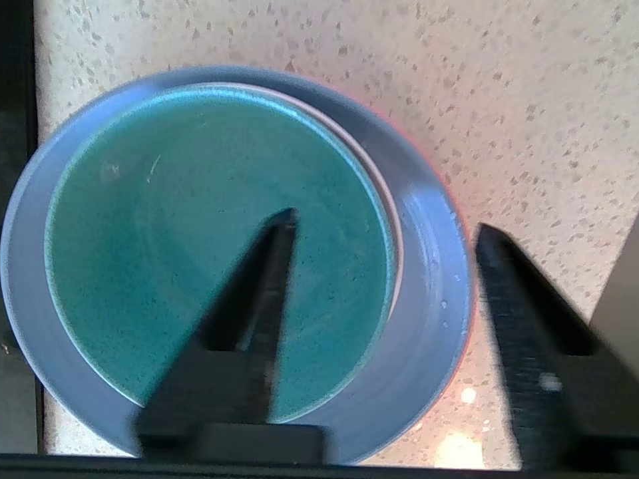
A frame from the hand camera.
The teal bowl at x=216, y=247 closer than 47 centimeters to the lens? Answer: Yes
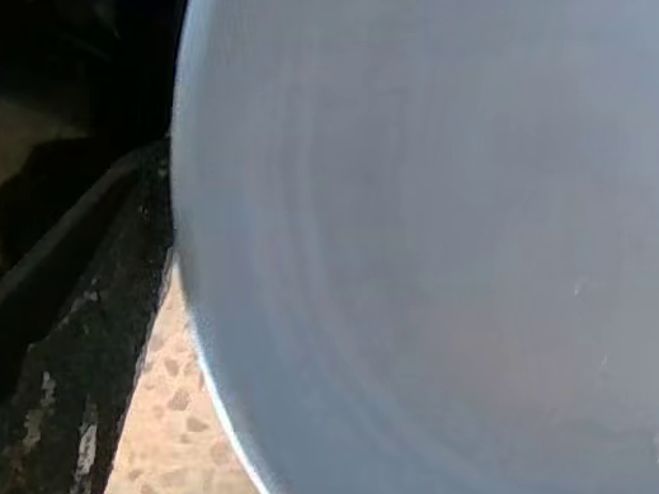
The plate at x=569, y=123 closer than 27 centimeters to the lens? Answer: Yes
